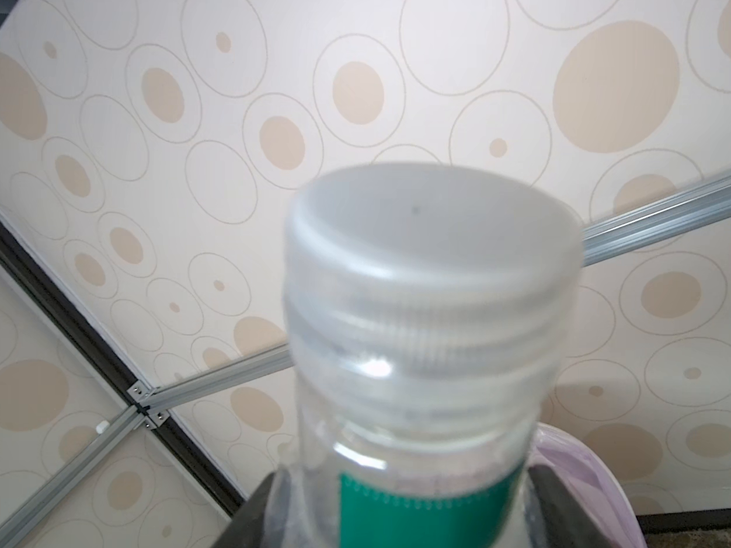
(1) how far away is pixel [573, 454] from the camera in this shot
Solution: 36.1cm
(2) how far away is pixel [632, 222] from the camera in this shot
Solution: 35.2cm
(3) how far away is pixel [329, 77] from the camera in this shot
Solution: 42.0cm
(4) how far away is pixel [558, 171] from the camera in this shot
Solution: 38.2cm
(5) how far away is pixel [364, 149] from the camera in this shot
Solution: 44.4cm
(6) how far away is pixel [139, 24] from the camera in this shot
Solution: 46.9cm
